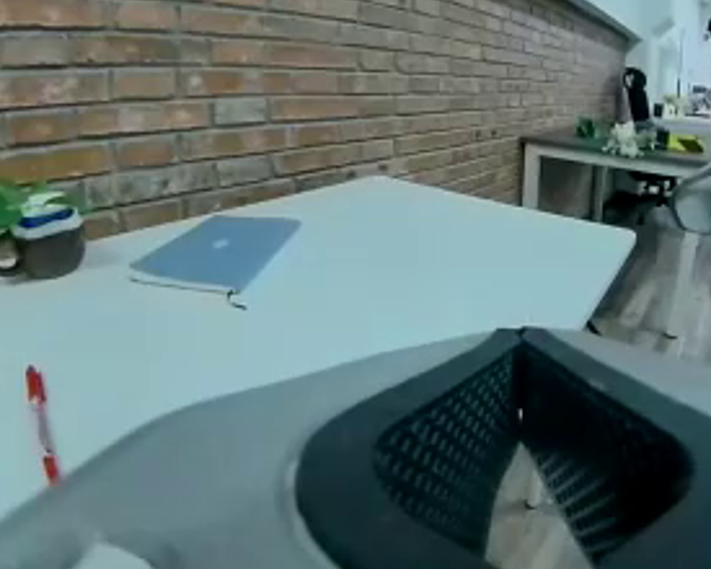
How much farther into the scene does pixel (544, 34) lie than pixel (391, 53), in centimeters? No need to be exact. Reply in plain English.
Around 41 centimetres, I think.
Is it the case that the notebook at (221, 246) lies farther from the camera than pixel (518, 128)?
No
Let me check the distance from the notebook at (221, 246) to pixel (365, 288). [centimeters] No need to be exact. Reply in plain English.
Somewhere around 22 centimetres.
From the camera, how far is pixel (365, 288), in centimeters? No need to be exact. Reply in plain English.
48 centimetres, roughly.
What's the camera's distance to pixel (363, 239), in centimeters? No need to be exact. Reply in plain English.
It's about 60 centimetres away.
